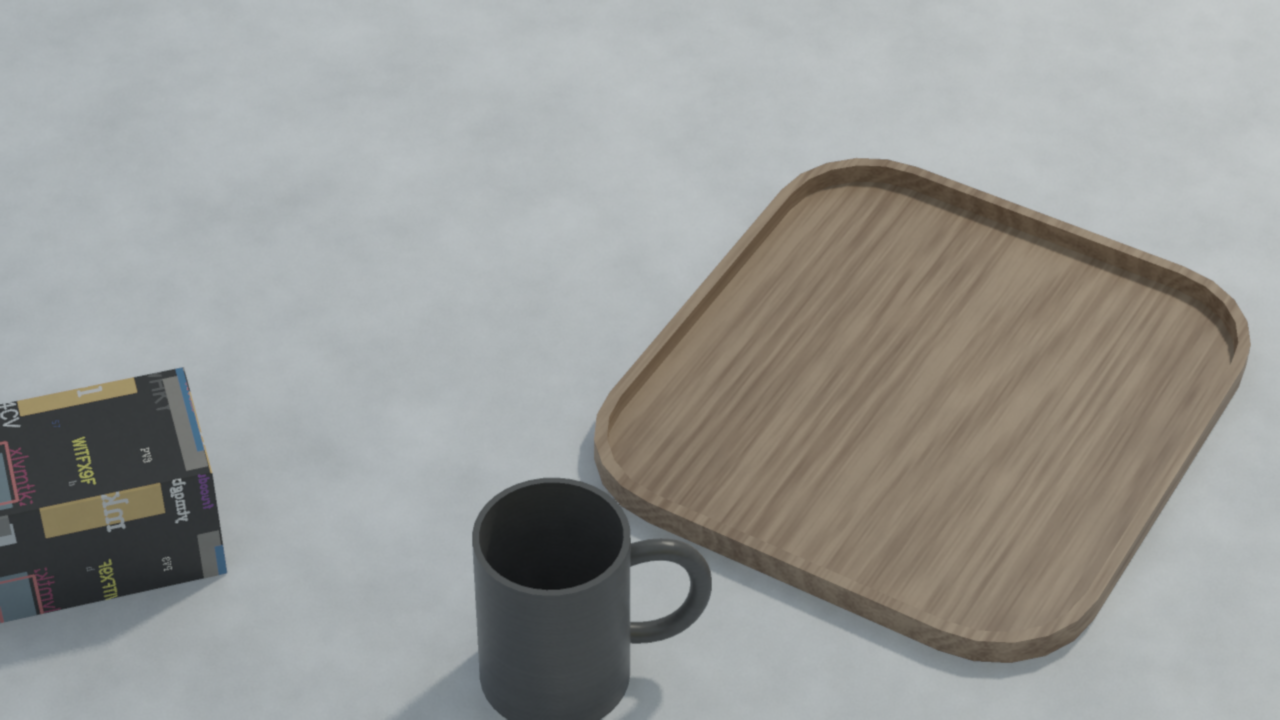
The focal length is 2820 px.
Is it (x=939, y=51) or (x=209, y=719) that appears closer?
(x=209, y=719)

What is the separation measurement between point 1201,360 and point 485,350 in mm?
361

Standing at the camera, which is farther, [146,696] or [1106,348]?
[1106,348]

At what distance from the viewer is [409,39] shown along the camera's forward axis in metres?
1.606

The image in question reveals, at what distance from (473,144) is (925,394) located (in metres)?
0.304

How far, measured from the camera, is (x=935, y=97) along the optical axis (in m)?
1.571

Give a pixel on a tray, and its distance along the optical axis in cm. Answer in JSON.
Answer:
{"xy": [926, 407], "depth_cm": 139.3}

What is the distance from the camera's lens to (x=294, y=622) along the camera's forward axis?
1297 mm

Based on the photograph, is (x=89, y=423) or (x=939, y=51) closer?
(x=89, y=423)

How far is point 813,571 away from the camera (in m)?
1.301

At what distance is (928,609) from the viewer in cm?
130.0

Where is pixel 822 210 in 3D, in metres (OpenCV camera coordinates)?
(0.097, -0.079, 1.498)

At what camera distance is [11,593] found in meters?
1.283

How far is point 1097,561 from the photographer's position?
132.1 centimetres

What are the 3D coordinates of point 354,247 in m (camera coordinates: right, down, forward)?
(-0.150, -0.059, 1.480)

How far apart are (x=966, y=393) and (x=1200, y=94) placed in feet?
0.928

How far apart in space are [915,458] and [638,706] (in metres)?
0.202

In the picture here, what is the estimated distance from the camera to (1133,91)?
1.576m
